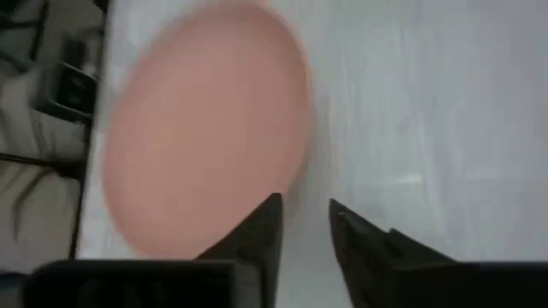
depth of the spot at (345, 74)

21.1 centimeters

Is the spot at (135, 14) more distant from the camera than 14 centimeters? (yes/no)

yes

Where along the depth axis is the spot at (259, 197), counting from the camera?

20.7 centimeters

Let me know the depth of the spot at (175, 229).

23.4 centimeters

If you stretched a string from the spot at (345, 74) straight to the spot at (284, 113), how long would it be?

5.5 centimeters

